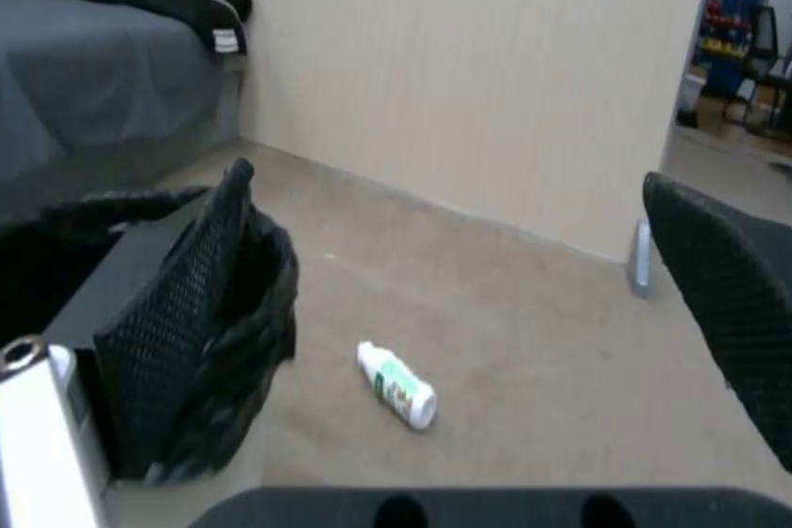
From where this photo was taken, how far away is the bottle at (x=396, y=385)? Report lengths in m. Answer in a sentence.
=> The bottle at (x=396, y=385) has a depth from the camera of 0.641 m.
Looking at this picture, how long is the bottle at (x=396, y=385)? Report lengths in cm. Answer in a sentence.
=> The length of the bottle at (x=396, y=385) is about 14.3 cm.
